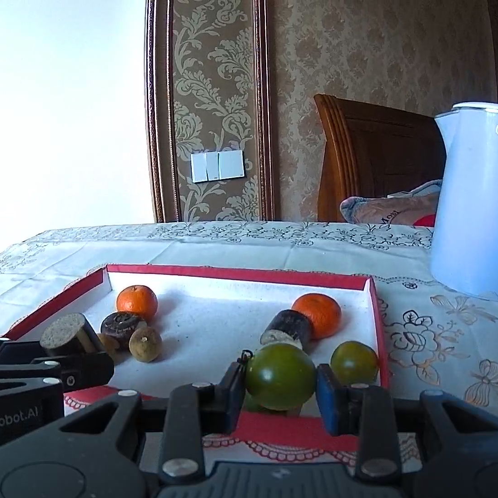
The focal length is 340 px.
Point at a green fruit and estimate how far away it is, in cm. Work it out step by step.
Position in the image: (281, 374)
Opposite edges: (280, 343), (280, 410)
Span in pixels = 410 - 343 = 67 px
Physical span ≈ 2.8 cm
Depth = focal length · physical span / span in pixels = 340 · 2.8 / 67 = 14.2 cm
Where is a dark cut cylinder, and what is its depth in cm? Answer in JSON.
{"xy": [71, 335], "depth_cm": 15.1}
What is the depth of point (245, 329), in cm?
30.7
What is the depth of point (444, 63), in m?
1.529
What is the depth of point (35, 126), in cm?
71.9
